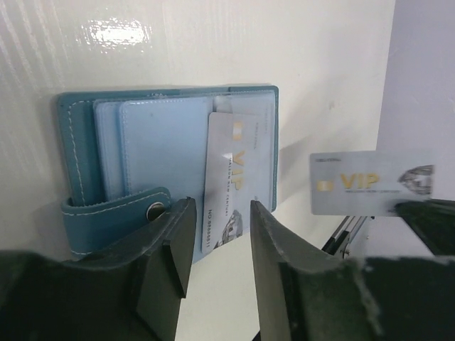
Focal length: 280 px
Prompt: If you stood behind the camera looking the way it points, which hand would be on the side of the shiny metal stud: left or right?
A) left B) right
Response: A)

Prompt: If only the right half of the picture were blacked out, would the shiny metal stud be mostly blacked out too?
A) no B) yes
Response: A)

